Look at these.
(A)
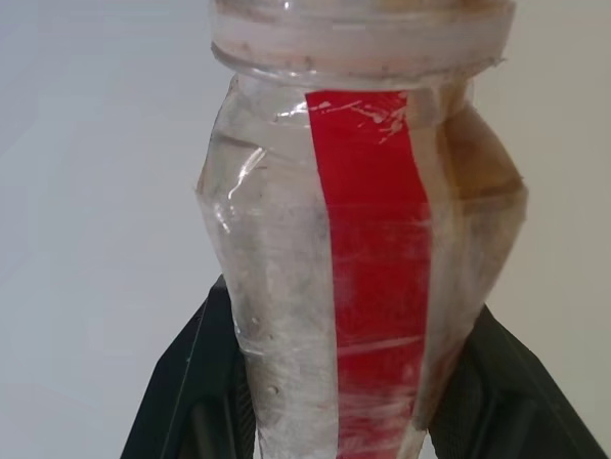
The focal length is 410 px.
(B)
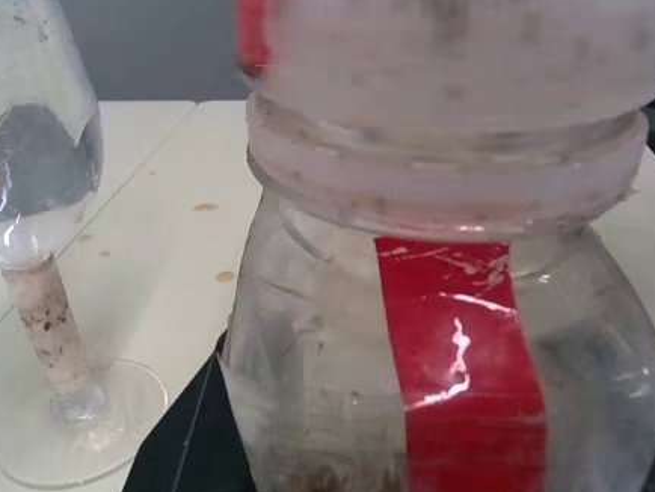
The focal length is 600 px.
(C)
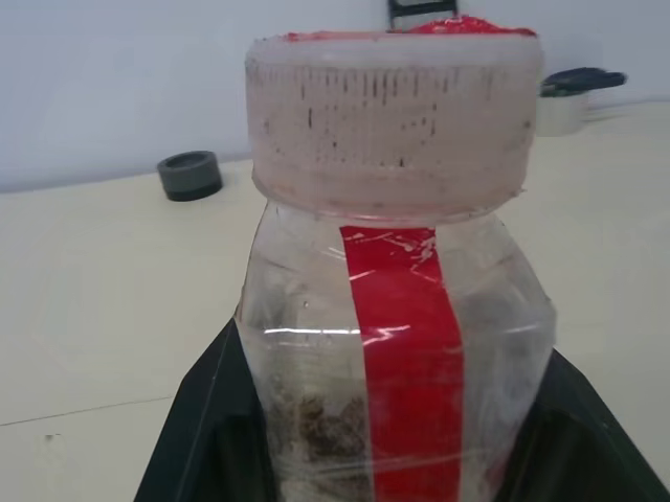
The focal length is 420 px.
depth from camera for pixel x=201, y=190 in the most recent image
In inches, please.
18.1 in
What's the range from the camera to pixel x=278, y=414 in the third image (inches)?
2.5 in
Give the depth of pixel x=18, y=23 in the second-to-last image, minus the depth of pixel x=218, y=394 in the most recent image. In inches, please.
4.2 in
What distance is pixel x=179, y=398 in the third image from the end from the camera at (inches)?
2.3 in
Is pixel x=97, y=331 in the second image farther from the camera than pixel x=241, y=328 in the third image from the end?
Yes
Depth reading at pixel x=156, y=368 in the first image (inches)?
2.5 in
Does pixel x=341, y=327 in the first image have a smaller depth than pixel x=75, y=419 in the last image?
Yes
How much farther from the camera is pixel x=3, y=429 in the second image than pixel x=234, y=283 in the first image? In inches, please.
8.2 in
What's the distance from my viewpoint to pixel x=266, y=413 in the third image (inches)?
2.5 in
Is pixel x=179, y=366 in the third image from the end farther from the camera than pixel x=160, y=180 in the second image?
No
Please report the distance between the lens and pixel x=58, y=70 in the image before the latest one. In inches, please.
7.2 in
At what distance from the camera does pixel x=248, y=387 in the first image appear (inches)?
2.7 in
